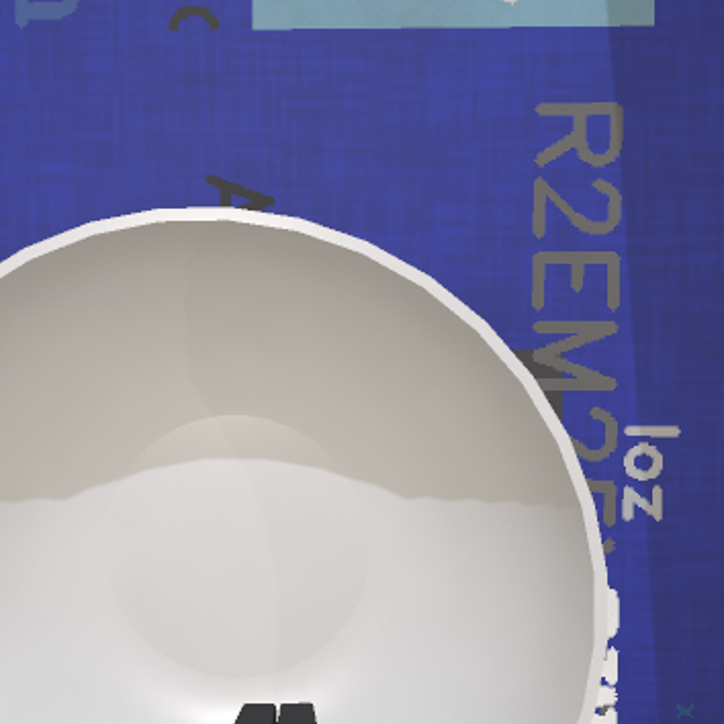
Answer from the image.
<question>Distance of the spot at pixel (397,7) from the lens in cm?</question>
<answer>23.2</answer>
<question>Give me the range from the camera to the bowl located at (207,557). (Unit: cm)</question>
<answer>24.4</answer>
<question>the camera and the spot at pixel (428,514) more than 20 cm apart?</question>
<answer>yes</answer>
<question>Say the depth of the spot at pixel (622,375). (Unit: cm)</question>
<answer>24.1</answer>
<question>How far from the camera would you say the spot at pixel (702,146) is in cm?</question>
<answer>23.4</answer>
<question>Kindly provide the distance between the spot at pixel (622,375) and the bowl located at (207,557). (Unit: cm)</question>
<answer>13.3</answer>
<question>What is the distance between the camera and the spot at pixel (547,344) in cm?</question>
<answer>24.0</answer>
